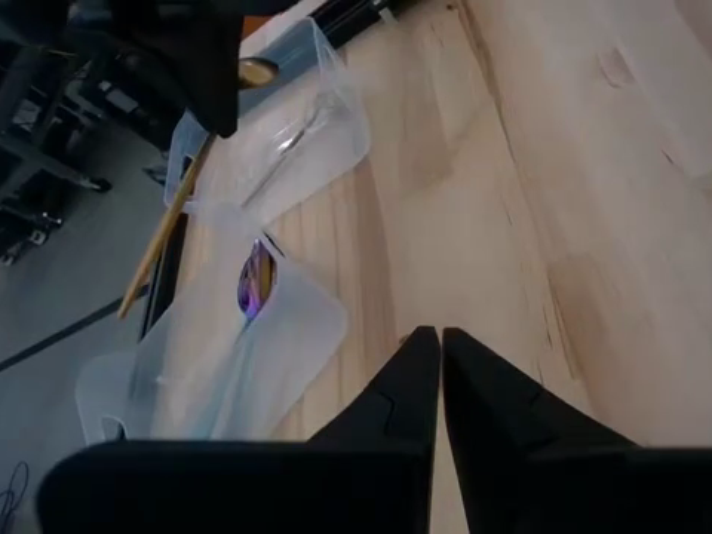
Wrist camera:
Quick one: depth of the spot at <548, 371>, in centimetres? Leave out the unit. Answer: 26.0
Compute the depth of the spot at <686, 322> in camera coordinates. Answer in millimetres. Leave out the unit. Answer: 227
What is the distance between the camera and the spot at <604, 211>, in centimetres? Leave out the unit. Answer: 28.0
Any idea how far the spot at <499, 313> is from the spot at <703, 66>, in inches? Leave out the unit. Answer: 7.9
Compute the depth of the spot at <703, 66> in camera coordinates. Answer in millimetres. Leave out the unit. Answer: 280
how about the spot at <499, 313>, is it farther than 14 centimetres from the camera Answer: Yes
